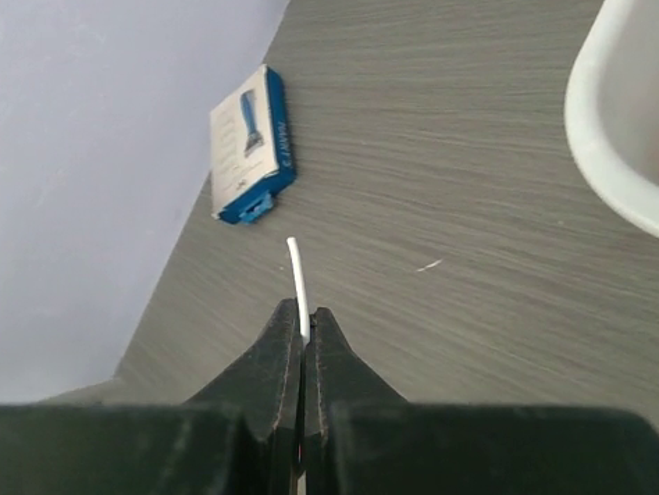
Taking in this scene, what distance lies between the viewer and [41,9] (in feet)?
2.166

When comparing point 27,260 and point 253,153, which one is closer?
point 253,153

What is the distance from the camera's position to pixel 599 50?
272 mm

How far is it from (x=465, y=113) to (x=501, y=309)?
193 millimetres

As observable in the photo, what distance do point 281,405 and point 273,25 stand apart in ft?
2.864

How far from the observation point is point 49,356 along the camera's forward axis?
775 millimetres

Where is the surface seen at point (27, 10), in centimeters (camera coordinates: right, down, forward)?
(-37.0, -29.0, 65.1)

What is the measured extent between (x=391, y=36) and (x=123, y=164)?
0.415m

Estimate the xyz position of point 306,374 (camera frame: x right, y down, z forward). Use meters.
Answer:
(-0.004, 0.022, 0.095)

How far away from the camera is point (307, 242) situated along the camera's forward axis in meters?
0.588

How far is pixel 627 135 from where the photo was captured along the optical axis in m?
0.270

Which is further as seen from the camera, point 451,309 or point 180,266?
point 180,266

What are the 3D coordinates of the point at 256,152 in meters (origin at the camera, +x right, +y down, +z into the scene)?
(-0.088, -0.115, 0.657)

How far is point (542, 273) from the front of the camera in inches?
15.87

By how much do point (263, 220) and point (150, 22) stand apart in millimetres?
338

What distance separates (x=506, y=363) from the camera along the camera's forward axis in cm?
39.7

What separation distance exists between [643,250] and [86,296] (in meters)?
0.709

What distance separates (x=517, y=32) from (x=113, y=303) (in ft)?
2.150

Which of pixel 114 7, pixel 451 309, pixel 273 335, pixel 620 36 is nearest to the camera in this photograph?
pixel 273 335

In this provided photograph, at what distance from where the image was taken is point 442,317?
1.460 feet

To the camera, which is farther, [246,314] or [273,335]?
[246,314]

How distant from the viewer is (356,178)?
1.876 ft

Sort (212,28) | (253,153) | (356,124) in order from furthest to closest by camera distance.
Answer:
1. (212,28)
2. (253,153)
3. (356,124)
